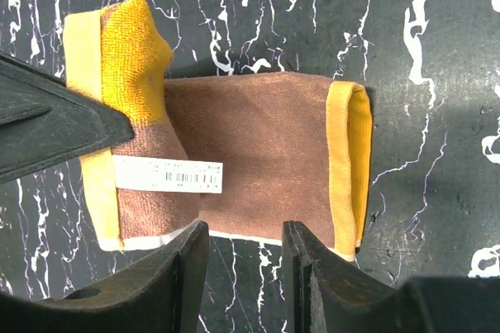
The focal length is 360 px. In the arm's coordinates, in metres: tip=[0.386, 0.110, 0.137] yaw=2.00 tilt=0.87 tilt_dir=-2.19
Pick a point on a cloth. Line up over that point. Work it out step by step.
Cloth: pixel (282, 124)
Where the gripper would land: (328, 191)
Offset right in the image: about -0.038 m
Offset up in the image: about 0.045 m
Image right, in the arm's axes = (cos(yaw), sin(yaw)) = (cos(2.00), sin(2.00)) = (-0.416, 0.909)
Image up, in the arm's axes = (-sin(yaw), cos(yaw)) = (-0.909, -0.416)
Move = offset right * image right + offset up * image up = -0.038 * (-0.416, 0.909) + 0.045 * (-0.909, -0.416) = (-0.025, -0.053) m
Target = tip + move = (0.386, 0.110) + (-0.025, -0.053) = (0.361, 0.057) m
Length of the move = sqrt((-0.025)^2 + (-0.053)^2) = 0.059 m
Lined up to begin with (within 0.02 m)? 0.059 >= 0.02, so no
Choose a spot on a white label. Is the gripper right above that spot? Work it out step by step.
White label: pixel (159, 174)
Where the gripper would land: (328, 191)
Offset right in the image: about -0.052 m
Offset up in the image: about 0.018 m
Image right, in the arm's axes = (cos(yaw), sin(yaw)) = (cos(2.00), sin(2.00)) = (-0.416, 0.909)
Image up, in the arm's axes = (-sin(yaw), cos(yaw)) = (-0.909, -0.416)
Move = offset right * image right + offset up * image up = -0.052 * (-0.416, 0.909) + 0.018 * (-0.909, -0.416) = (0.005, -0.055) m
Target = tip + move = (0.386, 0.110) + (0.005, -0.055) = (0.391, 0.055) m
Length of the move = sqrt(0.005^2 + (-0.055)^2) = 0.055 m
Lined up (within 0.02 m)? 0.055 >= 0.02, so no
